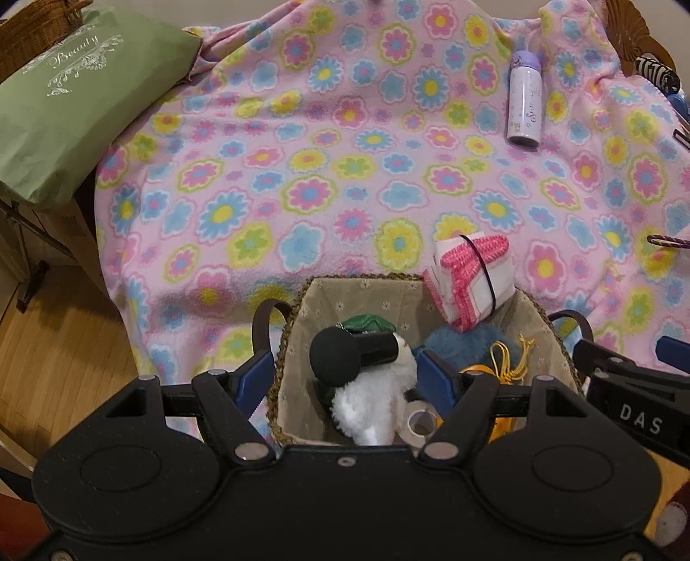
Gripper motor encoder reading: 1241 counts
What's the camera's distance to the flowered blanket located at <327, 181>? Answer in centimeters. No need to be exact. Reply in plain English. The z-distance from the camera to the flowered blanket located at <327, 181> is 40 cm.
Distance from camera to the woven basket located at <298, 319>: does it exceed 60 cm? Yes or no? no
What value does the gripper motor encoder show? 1241 counts
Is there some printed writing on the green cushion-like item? Yes, it has white lettering.
What is the depth value of the black foam-headed microphone located at <340, 358>? Answer in centimeters. No need to be exact. Reply in plain English. From where the picture was taken, the black foam-headed microphone located at <340, 358> is about 19 cm away.
does the spot at pixel <202, 288> sit closer to the lens than the pink-and-white folded cloth located at <469, 276> does
Yes or no? no
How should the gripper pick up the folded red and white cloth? Pinch the folded bundle gently around its middle, keeping the band in place so it doesn't unfold.
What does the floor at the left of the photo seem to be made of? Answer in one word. Wood
